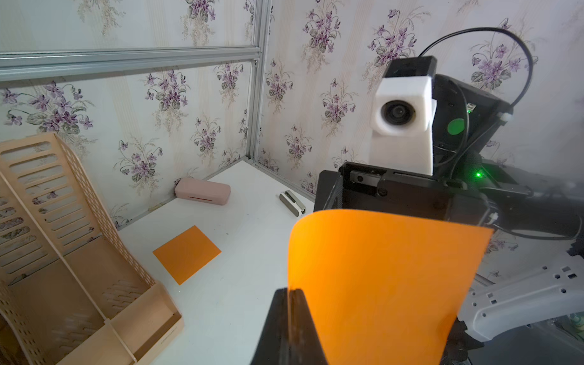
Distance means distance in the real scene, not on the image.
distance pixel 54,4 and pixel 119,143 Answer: distance from pixel 54,4 to pixel 119,143 is roughly 25.5 centimetres
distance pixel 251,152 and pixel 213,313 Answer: distance from pixel 251,152 to pixel 213,313 is roughly 64.0 centimetres
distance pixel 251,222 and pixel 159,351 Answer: distance from pixel 251,222 to pixel 159,351 is roughly 34.3 centimetres
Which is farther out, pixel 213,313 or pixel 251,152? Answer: Seen from the camera, of pixel 213,313 and pixel 251,152 the further one is pixel 251,152.
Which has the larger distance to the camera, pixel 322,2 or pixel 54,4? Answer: Of the pair pixel 322,2 and pixel 54,4, the one farther out is pixel 322,2.
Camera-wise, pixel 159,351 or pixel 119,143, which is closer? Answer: Of pixel 159,351 and pixel 119,143, the camera is closer to pixel 159,351.
